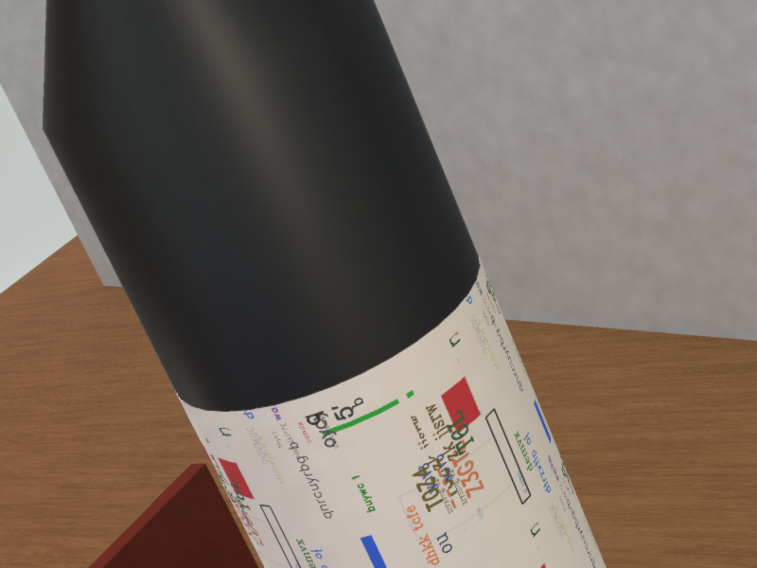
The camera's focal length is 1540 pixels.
| range to the spot at <116, 179> | 0.4 m. |
| est. distance the spot at <474, 97> to the spot at <642, 381> | 0.8 m. |
| the spot at <714, 129>/the spot at <100, 353> closer to camera | The spot at <714, 129>. |
| the spot at <642, 381> observed depth | 3.5 m. |
| straight-line distance the spot at <558, 479> to the spot at <714, 129> | 2.9 m. |
